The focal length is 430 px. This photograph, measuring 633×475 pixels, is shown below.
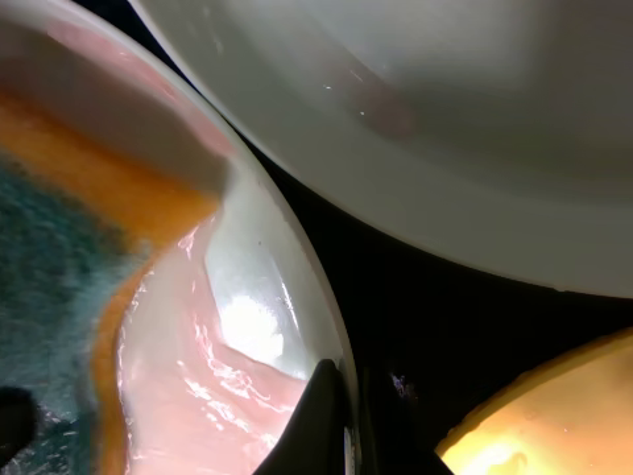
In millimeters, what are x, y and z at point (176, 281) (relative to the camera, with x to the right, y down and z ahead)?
(-36, 11, 114)

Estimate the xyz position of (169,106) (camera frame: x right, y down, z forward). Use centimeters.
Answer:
(-3.3, -3.0, 9.9)

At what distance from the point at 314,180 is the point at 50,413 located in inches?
4.17

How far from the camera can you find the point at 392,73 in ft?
0.294

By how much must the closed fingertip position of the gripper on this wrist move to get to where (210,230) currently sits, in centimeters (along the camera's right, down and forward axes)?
(-3.1, -3.6, 1.2)

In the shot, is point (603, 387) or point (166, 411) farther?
point (166, 411)

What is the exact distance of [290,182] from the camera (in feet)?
0.323

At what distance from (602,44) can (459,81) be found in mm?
27

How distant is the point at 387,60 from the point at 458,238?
0.040 metres

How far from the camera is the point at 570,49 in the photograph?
0.081 metres

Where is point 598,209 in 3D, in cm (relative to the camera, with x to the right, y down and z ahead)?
(5.9, -0.6, 8.5)

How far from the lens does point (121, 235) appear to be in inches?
4.34

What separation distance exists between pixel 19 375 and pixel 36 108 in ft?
0.246

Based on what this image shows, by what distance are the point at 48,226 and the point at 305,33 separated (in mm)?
79

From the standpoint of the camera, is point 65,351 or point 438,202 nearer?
point 438,202

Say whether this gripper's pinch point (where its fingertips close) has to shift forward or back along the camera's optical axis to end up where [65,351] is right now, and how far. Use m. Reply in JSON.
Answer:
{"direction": "forward", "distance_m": 0.029}

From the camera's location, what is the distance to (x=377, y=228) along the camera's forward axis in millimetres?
91

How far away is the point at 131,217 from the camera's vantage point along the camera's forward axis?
4.25 inches

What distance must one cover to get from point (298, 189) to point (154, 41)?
46mm

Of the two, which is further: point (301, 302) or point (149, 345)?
point (149, 345)

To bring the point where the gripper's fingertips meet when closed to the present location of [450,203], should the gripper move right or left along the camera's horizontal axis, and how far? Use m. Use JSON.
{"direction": "right", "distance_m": 0.024}

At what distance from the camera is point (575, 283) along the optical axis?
0.085m

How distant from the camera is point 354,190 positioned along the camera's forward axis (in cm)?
9.1

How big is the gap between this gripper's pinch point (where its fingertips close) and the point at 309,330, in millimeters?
15

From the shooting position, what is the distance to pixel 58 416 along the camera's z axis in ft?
0.421
